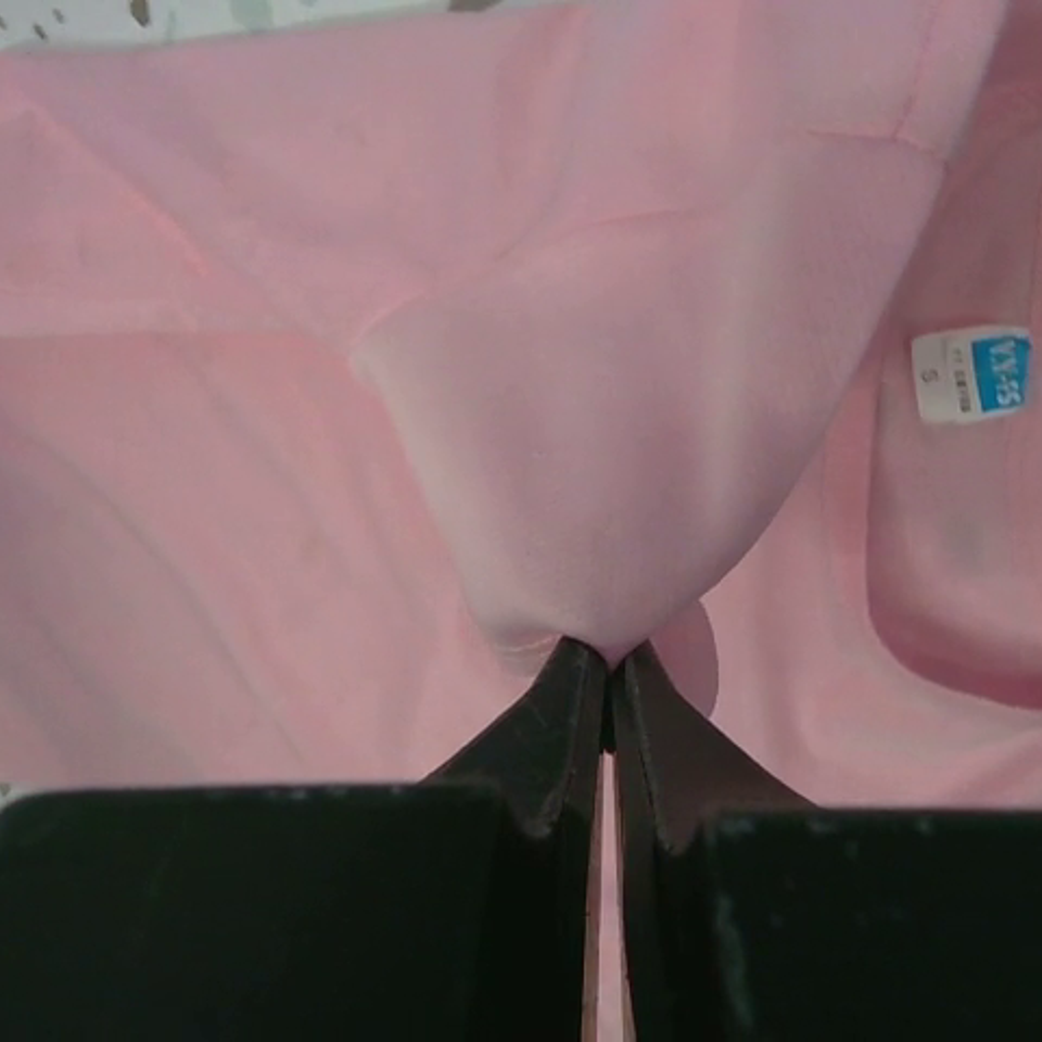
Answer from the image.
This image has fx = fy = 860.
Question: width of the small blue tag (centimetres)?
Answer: 1.4 centimetres.

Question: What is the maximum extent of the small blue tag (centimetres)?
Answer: 2.0 centimetres.

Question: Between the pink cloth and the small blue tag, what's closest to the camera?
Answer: The small blue tag.

